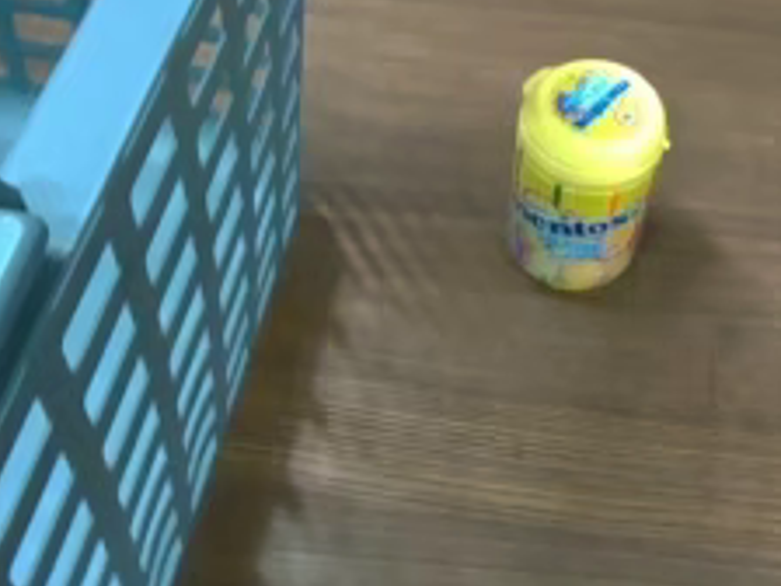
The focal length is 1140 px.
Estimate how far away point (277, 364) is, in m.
0.456
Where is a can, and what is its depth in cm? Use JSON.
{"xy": [594, 113], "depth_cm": 42.7}
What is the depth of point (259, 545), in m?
0.410
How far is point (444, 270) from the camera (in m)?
0.492
